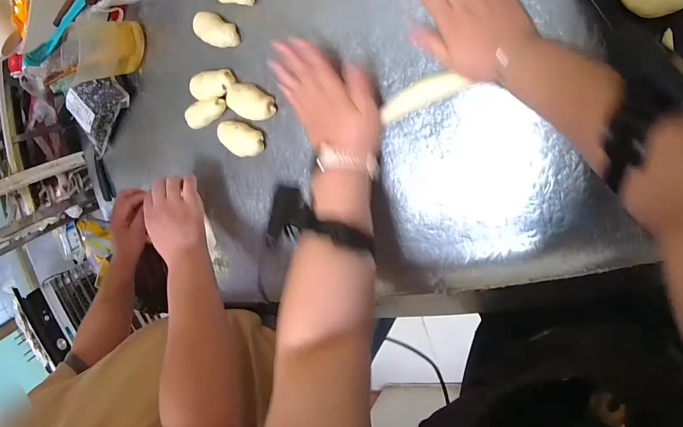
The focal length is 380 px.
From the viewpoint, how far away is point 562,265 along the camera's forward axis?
0.354 meters

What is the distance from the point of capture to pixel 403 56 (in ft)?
1.214

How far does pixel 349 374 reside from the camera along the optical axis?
313 mm

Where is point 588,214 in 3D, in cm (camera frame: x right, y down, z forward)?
(25.6, 0.2, 33.0)

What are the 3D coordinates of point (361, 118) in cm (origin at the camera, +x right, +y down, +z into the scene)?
(1.9, -9.8, 37.9)

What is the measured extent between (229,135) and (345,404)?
36.9 cm

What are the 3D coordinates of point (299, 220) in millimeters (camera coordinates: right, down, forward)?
(-41, 6, 364)

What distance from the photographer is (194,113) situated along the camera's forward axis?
0.515 meters

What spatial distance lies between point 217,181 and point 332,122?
0.840 ft

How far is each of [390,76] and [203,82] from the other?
10.66 inches

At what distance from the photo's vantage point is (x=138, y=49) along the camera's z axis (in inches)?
22.09

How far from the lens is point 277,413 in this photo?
0.284 metres

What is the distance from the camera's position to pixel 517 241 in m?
0.382

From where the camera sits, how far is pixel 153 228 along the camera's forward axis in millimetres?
488

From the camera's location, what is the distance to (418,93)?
373 millimetres
